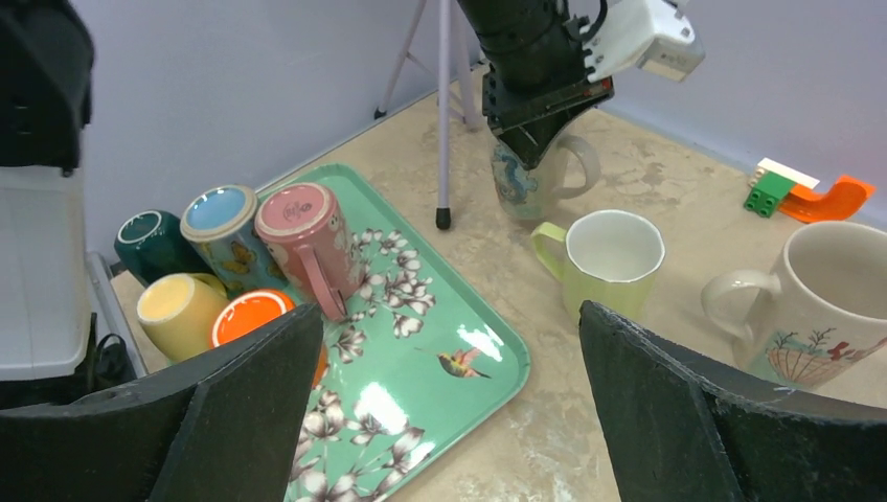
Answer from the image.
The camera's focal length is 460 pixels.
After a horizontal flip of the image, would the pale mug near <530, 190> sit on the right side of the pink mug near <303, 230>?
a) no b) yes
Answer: a
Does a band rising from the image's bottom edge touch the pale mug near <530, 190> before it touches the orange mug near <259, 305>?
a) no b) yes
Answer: a
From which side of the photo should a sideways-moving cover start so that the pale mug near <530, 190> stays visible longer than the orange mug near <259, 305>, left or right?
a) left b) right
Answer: a
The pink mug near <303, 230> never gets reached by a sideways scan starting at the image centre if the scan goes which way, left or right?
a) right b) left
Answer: a
